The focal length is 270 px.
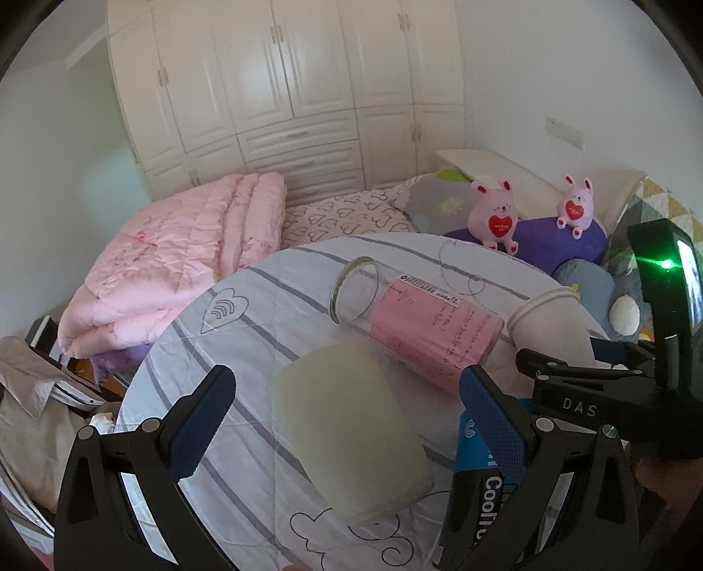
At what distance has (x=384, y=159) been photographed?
1690 mm

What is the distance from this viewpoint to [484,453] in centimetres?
11.1

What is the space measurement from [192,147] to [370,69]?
1259mm

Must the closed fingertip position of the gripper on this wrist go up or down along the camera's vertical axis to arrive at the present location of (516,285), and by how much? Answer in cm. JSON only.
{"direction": "up", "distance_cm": 3.9}

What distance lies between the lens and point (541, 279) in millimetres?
258

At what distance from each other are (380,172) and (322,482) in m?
1.89

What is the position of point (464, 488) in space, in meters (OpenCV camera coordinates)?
(0.064, 0.107, 0.106)

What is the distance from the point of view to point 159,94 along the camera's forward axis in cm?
110.0

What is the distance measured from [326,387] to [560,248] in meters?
0.69

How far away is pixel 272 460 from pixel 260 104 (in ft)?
5.89

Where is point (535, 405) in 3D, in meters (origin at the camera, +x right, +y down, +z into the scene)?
(0.101, 0.062, 0.108)

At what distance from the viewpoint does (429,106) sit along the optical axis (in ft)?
4.75

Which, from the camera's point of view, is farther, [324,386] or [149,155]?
[149,155]

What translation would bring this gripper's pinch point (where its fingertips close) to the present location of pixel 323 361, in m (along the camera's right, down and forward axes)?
(-0.012, 0.006, 0.018)

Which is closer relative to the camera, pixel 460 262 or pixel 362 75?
pixel 460 262

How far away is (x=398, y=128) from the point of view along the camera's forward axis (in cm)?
155.0

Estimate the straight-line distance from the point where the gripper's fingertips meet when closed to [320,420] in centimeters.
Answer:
3.6

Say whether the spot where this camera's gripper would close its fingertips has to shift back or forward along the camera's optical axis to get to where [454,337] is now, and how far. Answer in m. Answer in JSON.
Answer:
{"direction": "forward", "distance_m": 0.034}

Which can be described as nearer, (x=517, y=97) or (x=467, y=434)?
(x=467, y=434)

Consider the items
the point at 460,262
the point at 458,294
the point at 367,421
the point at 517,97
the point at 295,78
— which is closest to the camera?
the point at 367,421

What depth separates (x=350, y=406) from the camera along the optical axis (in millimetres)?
133

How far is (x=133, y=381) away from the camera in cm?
23.3

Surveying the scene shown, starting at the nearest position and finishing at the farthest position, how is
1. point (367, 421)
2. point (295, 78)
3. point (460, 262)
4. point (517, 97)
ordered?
1. point (367, 421)
2. point (460, 262)
3. point (517, 97)
4. point (295, 78)

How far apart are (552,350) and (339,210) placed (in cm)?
126.5

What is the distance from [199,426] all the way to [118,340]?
3.053ft

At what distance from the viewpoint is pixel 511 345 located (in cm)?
20.9

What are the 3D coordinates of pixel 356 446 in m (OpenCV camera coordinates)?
(0.005, 0.079, 0.120)
